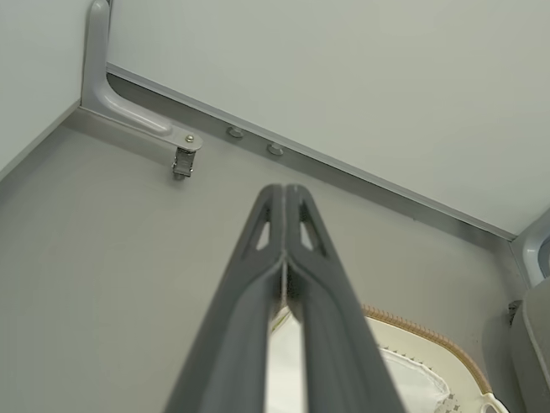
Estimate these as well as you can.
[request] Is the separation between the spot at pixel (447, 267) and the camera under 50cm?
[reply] No
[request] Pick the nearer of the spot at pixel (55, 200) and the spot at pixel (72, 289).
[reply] The spot at pixel (72, 289)
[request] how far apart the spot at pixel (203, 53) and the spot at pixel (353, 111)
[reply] About 30.2cm
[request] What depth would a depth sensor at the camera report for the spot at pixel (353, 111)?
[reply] About 78.3cm
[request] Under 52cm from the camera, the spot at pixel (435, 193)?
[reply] No
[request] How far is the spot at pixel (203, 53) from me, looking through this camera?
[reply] About 75.0cm
